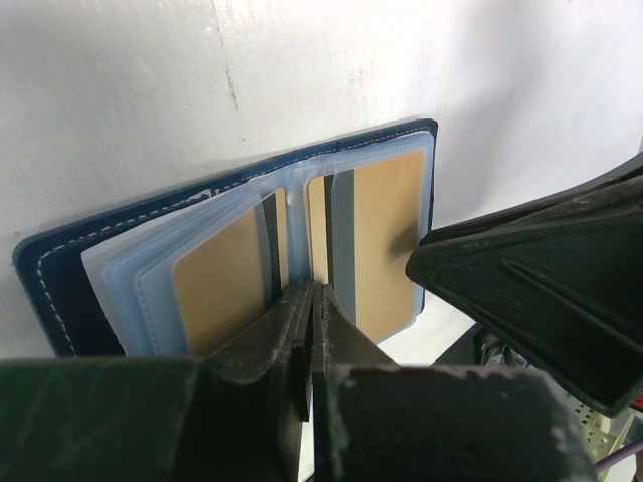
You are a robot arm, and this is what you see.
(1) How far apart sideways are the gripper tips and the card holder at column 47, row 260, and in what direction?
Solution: left by 0.059 metres
